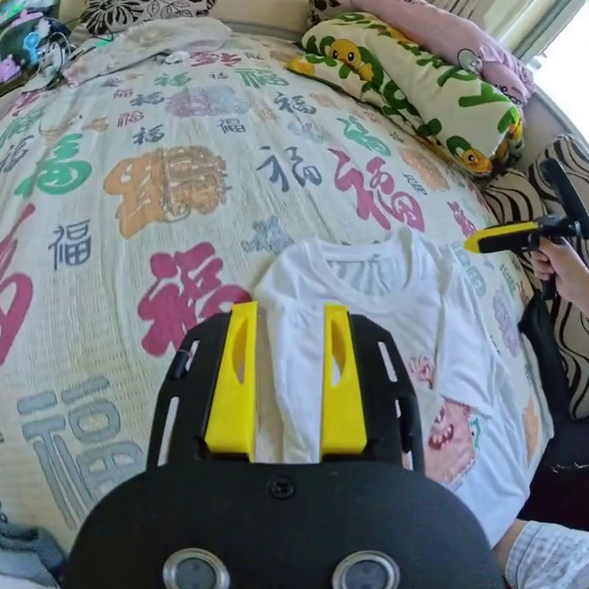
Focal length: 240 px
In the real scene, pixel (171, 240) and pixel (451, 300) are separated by 0.418 m, point to point.
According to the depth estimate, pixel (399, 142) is 0.553 m from the camera.
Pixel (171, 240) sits 0.239 m from the camera.
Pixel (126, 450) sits 0.153 m from the camera.
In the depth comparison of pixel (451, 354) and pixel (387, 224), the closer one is pixel (451, 354).
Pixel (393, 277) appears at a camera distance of 0.312 m.
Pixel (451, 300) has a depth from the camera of 0.349 m.
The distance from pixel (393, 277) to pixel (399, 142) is 0.493 m.
